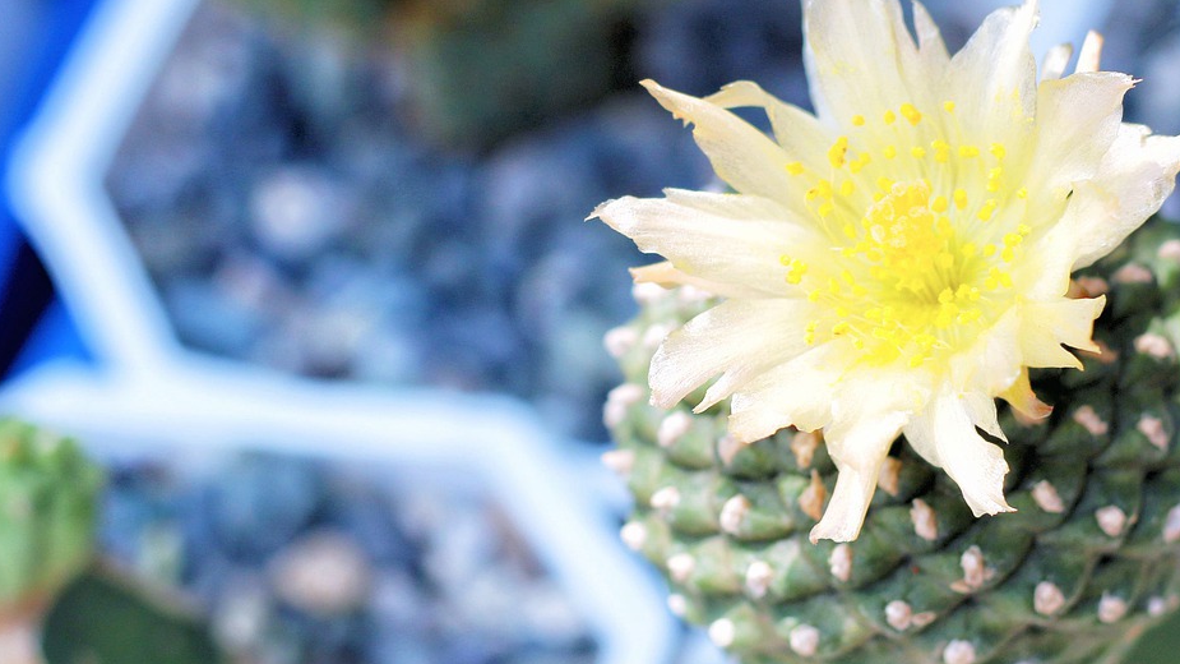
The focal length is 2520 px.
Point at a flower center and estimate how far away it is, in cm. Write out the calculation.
Location: (910, 239)
Endpoints: (870, 360), (952, 109)
Size in the image = sqrt((952 - 870)**2 + (360 - 109)**2) = 264 px
Actual size ~ 1.6 cm
Depth = focal length * actual size / size in the image = 2520 * 1.6 / 264 = 15.3 cm
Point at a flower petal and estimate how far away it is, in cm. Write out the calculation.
Location: (715, 238)
Endpoints: (592, 211), (808, 250)
Size in the image = sqrt((808 - 592)**2 + (250 - 211)**2) = 219 px
Actual size ~ 1.3 cm
Depth = focal length * actual size / size in the image = 2520 * 1.3 / 219 = 15.0 cm
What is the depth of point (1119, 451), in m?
0.15
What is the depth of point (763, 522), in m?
0.16
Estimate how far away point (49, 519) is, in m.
0.21
